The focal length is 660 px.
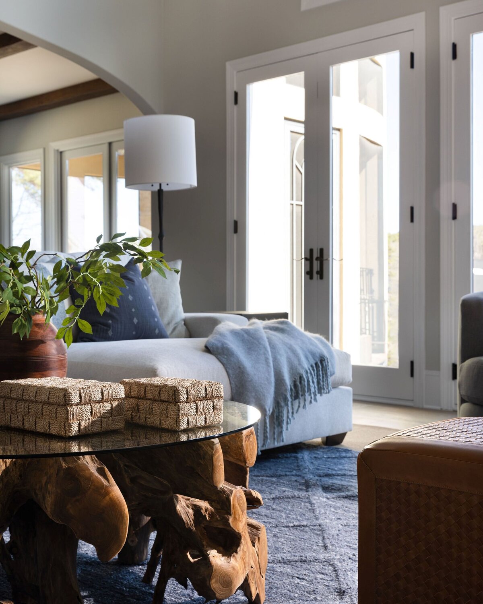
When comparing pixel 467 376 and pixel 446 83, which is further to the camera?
pixel 446 83

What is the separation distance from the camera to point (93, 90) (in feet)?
21.4

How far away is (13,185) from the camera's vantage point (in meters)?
7.86

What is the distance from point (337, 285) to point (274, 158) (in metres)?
1.07

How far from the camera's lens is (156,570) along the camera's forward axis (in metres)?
1.58

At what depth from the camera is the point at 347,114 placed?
4477 millimetres

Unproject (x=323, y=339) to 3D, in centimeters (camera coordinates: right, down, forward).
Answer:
(36, 17, 292)

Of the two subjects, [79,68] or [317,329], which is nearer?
[317,329]

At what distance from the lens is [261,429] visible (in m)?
2.57

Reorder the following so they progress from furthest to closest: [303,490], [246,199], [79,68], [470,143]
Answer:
[79,68] → [246,199] → [470,143] → [303,490]

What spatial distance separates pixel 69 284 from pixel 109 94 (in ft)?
18.8

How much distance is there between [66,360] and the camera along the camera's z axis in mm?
1459

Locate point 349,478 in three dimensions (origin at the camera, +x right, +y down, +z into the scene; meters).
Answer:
(0.40, 0.65, 2.41)

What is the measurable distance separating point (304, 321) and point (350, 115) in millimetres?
1442

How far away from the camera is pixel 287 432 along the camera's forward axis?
8.86 ft

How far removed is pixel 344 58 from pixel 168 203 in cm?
188

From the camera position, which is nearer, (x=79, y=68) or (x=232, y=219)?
(x=232, y=219)

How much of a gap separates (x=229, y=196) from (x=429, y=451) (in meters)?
4.12

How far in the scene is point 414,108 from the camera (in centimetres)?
417

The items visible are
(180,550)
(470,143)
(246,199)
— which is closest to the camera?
(180,550)

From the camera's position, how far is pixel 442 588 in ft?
3.64

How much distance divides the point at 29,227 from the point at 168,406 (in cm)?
698

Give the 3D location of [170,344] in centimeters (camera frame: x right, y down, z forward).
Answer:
(-28, 17, 256)
